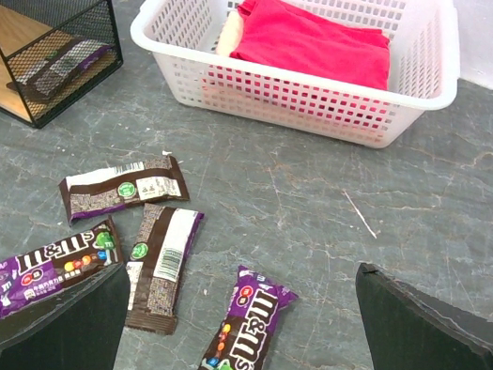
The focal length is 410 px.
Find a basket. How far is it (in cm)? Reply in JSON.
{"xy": [354, 113], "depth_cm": 43.3}
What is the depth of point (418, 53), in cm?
51.9
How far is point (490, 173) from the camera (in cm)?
48.6
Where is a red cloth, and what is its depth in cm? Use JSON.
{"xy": [293, 41], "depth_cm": 51.6}
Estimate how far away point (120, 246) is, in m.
0.387
